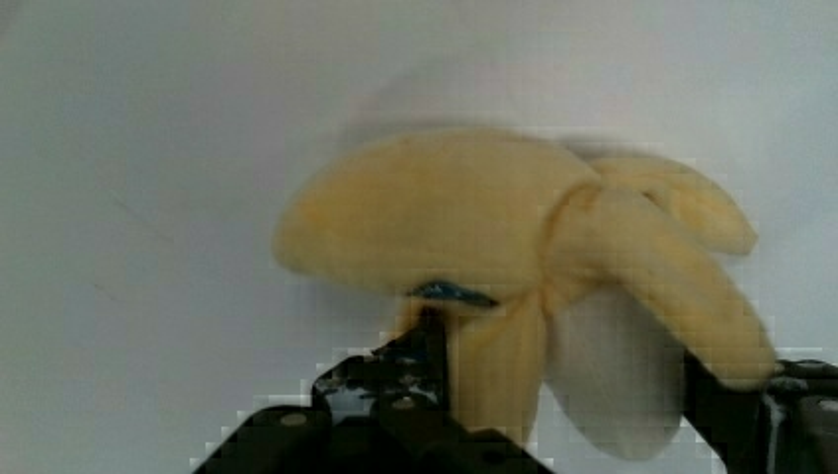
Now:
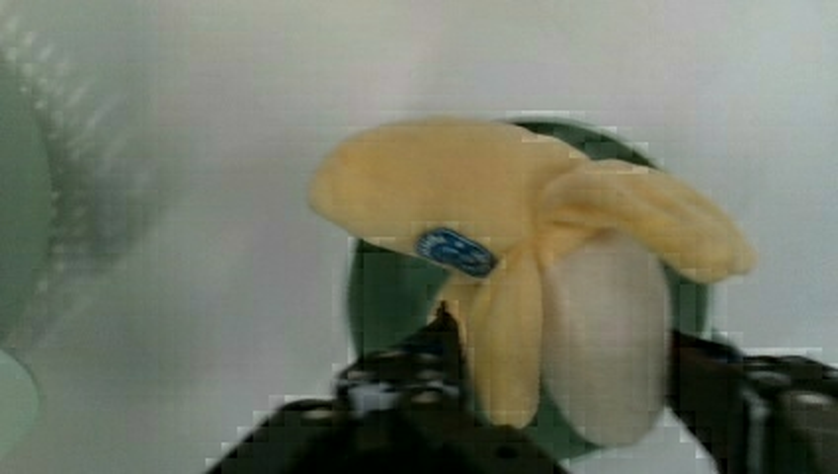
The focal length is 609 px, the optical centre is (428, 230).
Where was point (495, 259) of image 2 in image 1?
moved
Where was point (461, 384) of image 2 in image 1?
on the gripper
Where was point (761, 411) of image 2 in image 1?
on the gripper
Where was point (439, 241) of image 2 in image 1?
moved
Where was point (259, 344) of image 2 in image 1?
out of view
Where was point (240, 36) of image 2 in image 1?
out of view
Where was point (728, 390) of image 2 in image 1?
on the gripper
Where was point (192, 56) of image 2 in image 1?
out of view
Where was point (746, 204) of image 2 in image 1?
out of view
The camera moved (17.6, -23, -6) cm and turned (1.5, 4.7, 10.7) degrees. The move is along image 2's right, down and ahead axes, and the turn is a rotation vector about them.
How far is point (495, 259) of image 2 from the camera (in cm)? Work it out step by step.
In image 1: it moved, so can't triangulate
Estimated depth ≈ 15.2 cm
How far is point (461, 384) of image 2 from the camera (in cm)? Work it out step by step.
In image 1: it moves with the camera, so can't triangulate
Estimated depth ≈ 12.2 cm
